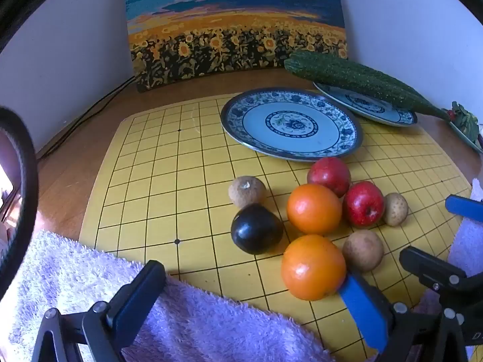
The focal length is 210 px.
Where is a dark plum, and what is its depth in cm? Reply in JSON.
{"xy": [257, 229], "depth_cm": 10.7}
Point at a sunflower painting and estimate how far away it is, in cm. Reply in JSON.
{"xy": [234, 37], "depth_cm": 30.1}
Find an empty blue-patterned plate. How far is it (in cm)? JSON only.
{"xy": [344, 123], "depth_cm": 20.0}
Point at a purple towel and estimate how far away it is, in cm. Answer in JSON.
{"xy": [208, 344], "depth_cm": 8.3}
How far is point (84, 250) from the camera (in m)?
0.109
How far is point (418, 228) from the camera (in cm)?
12.9
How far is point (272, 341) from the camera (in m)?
0.085
